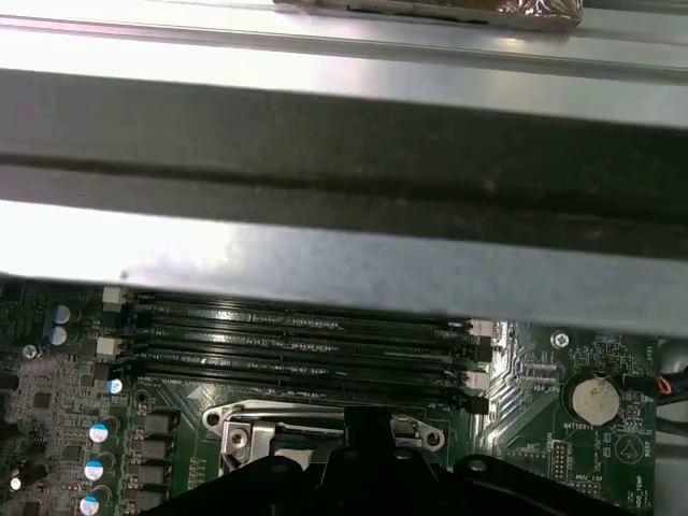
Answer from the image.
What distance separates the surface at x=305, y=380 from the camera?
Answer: 18.2 centimeters
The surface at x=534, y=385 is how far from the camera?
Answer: 18.3 centimeters
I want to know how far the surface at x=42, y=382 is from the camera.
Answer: 18.2 centimeters
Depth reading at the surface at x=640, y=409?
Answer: 18.2 centimeters
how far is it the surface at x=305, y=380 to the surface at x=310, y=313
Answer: 2.9 centimeters
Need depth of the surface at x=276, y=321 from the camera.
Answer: 18.3 centimeters
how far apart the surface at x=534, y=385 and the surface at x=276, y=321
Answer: 11.4 centimeters
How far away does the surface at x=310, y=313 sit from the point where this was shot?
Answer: 17.7 centimeters
